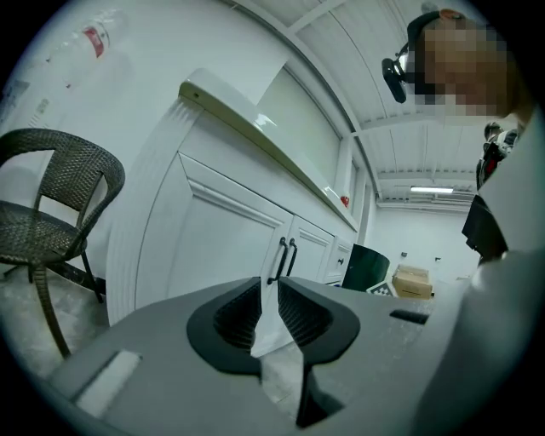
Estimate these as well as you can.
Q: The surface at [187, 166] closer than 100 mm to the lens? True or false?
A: False.
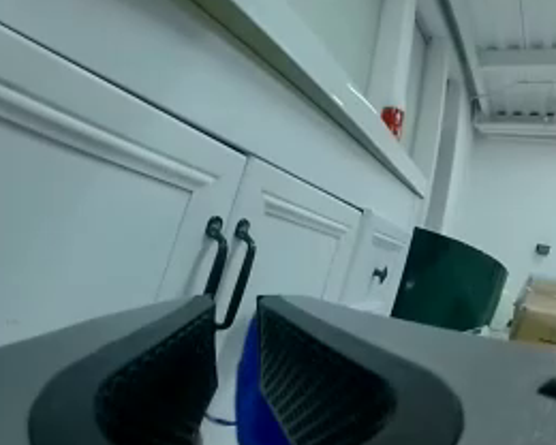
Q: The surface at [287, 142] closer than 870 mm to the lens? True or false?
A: True.
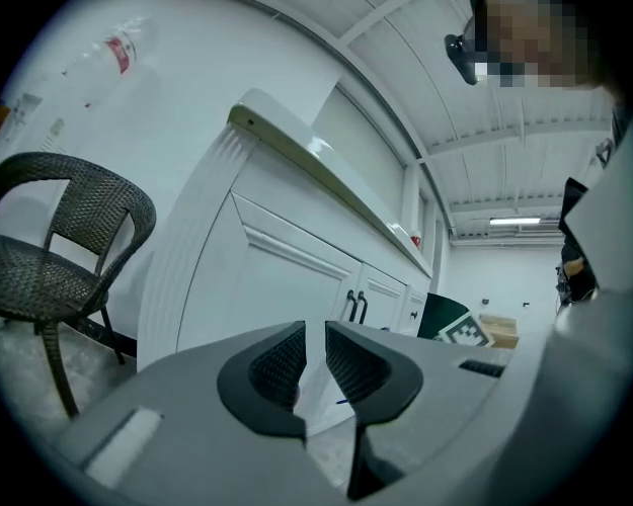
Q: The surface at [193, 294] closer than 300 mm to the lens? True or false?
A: True.
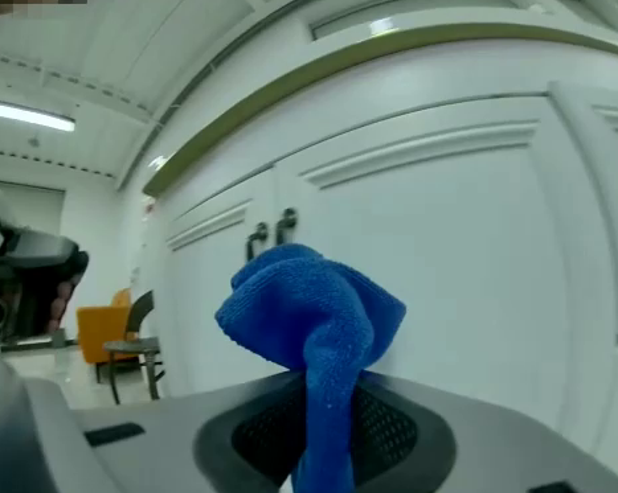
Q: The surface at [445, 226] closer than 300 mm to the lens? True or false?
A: True.
